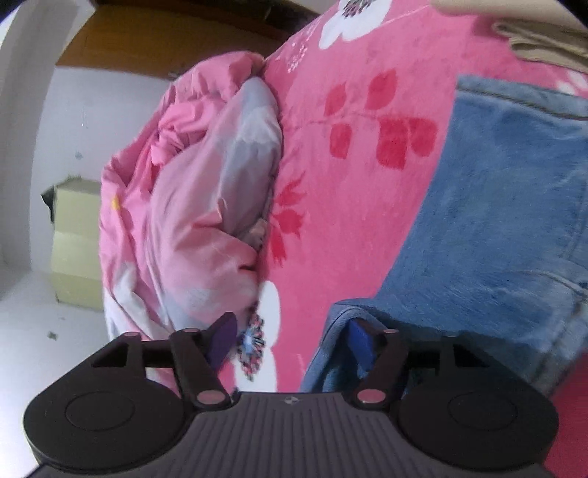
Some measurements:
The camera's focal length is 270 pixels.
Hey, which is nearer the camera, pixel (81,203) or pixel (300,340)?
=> pixel (300,340)
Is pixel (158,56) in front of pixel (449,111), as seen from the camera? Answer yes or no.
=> no
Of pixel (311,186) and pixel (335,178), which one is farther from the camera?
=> pixel (311,186)
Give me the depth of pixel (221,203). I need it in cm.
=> 40.3 cm
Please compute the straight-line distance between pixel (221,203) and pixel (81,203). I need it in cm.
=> 196.0 cm
